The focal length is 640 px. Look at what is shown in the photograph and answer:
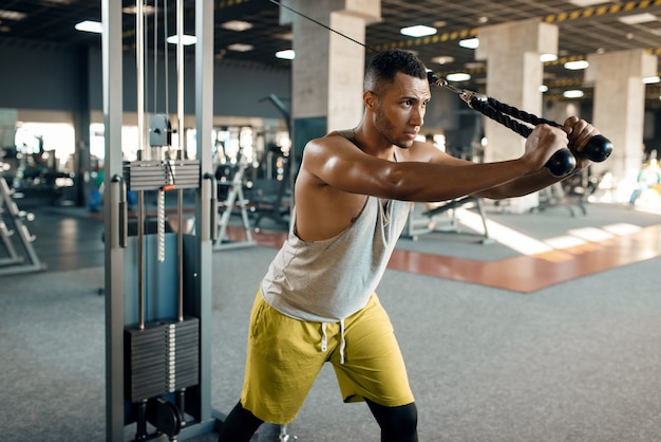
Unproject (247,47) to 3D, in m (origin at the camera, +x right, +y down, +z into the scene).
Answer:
(-1.89, -3.97, 14.62)

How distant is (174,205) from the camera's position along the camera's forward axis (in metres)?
13.6

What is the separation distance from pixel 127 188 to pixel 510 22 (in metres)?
11.8

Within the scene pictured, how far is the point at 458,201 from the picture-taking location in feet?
23.0

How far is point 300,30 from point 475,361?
738 centimetres

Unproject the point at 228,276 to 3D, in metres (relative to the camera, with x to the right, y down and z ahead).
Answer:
(-0.92, 0.50, 5.81)

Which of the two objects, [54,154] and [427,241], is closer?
[427,241]

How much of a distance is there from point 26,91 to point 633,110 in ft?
45.8

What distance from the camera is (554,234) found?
906cm

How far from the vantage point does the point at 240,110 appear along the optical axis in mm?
16422

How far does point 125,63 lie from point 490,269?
1050cm

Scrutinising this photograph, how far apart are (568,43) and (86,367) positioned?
13965mm

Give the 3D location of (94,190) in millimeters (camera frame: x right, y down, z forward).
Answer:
(-4524, -577, 12281)

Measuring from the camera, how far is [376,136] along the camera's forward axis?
1.67 m

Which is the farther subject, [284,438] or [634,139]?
[634,139]

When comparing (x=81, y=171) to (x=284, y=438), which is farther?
(x=81, y=171)

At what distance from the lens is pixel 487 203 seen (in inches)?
540

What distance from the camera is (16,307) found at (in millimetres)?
4617

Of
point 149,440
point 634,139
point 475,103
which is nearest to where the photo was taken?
point 475,103

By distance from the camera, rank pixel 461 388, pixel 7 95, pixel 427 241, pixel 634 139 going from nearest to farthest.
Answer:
pixel 461 388 < pixel 427 241 < pixel 7 95 < pixel 634 139

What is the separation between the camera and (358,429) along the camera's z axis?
8.53 ft

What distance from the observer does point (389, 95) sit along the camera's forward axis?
156 centimetres

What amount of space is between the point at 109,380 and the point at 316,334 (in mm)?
889
